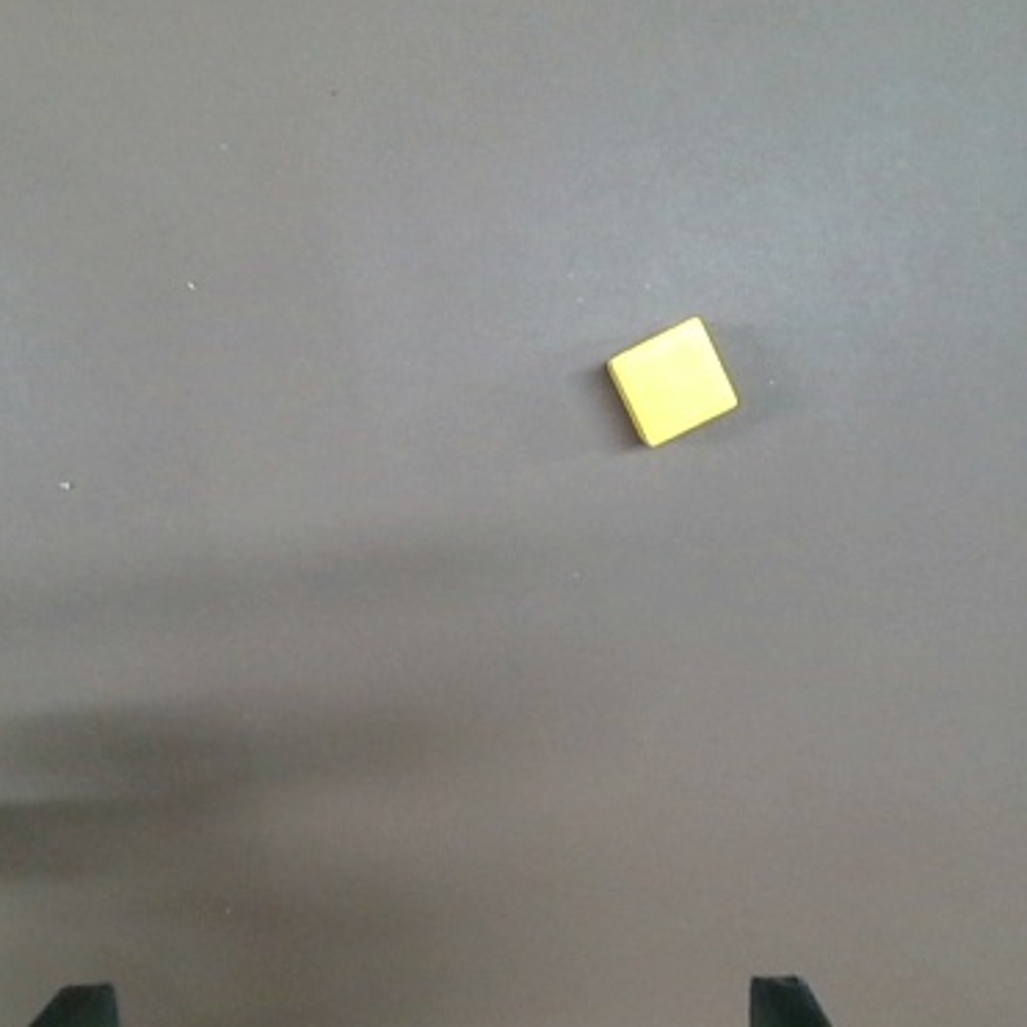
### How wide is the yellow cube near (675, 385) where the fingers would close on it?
That'd be about 2 inches.

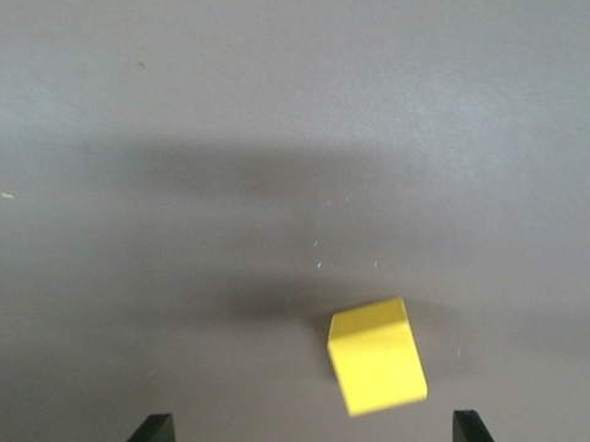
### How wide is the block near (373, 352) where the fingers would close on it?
That'd be about 2 inches.

